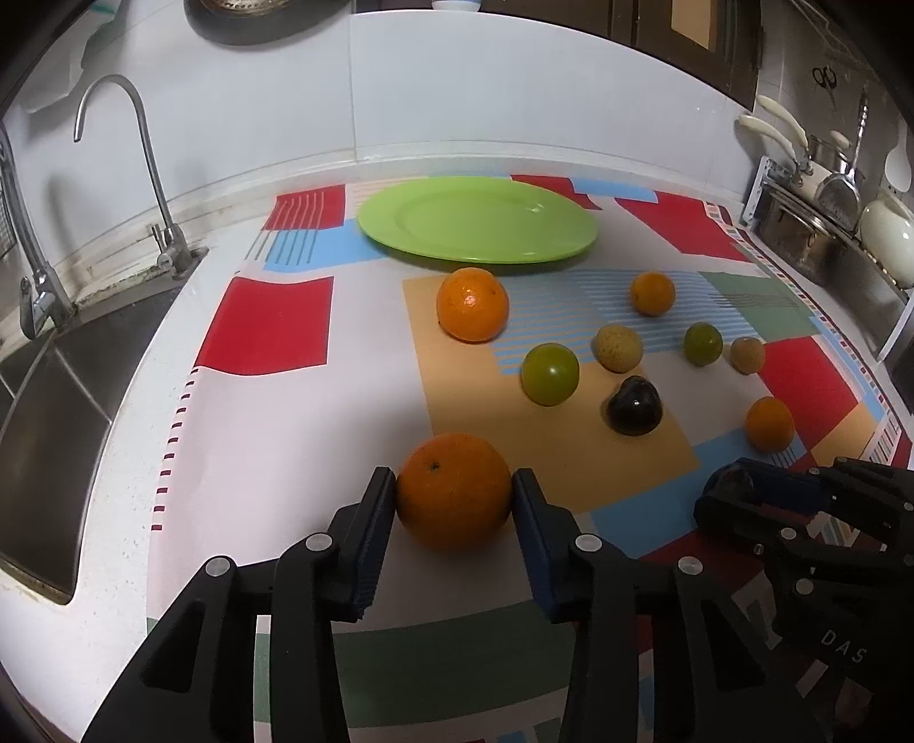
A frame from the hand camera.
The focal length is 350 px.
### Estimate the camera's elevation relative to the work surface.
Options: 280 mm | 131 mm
131 mm

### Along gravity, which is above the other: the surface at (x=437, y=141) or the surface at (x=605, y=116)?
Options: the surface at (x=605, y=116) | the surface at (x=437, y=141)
the surface at (x=605, y=116)

